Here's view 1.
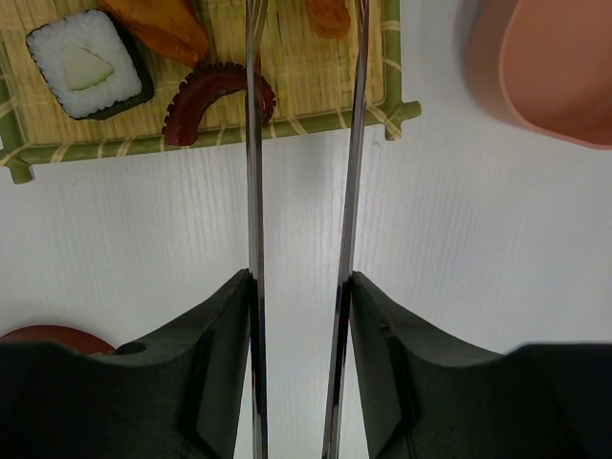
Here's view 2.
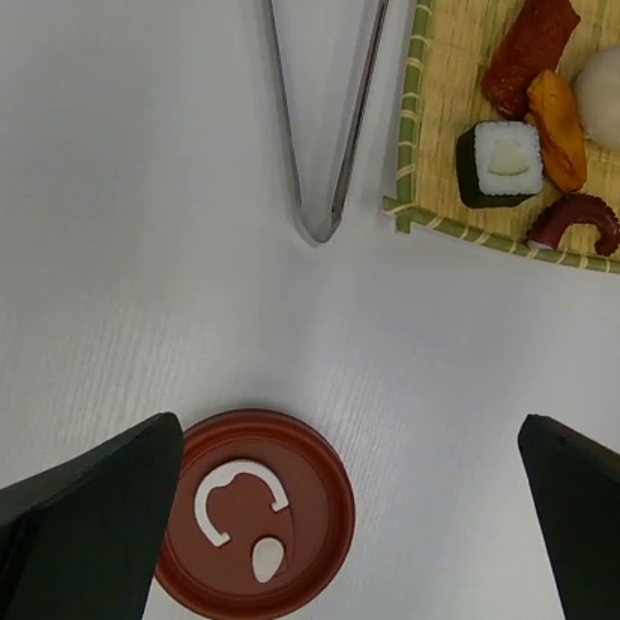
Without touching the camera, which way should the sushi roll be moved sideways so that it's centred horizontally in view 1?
right
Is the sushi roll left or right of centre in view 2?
right
